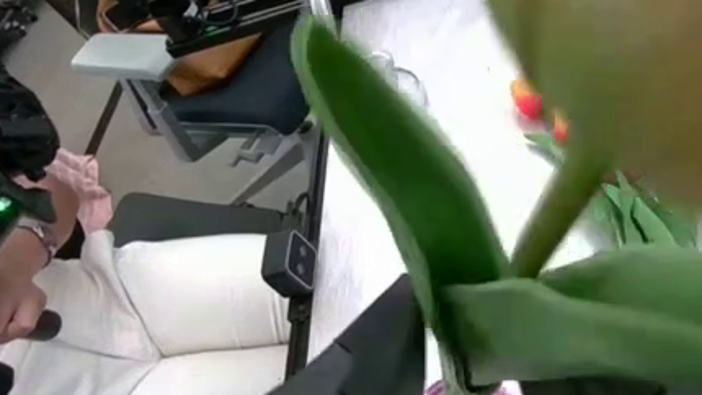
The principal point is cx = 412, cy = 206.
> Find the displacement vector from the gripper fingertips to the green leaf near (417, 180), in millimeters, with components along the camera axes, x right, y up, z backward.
-11, 23, 26
